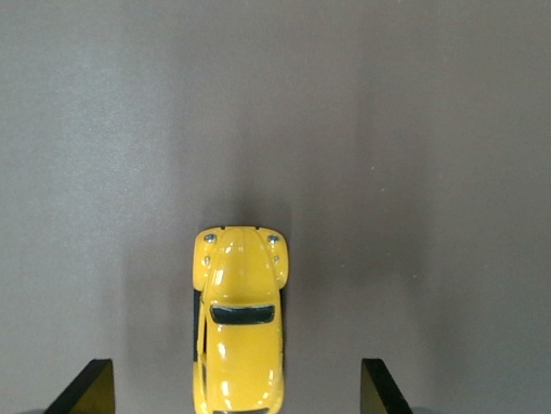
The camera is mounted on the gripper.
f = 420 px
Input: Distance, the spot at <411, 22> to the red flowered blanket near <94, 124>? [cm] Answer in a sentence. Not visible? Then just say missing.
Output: missing
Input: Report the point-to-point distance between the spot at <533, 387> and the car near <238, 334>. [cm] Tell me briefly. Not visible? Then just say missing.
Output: About 19.2 centimetres.
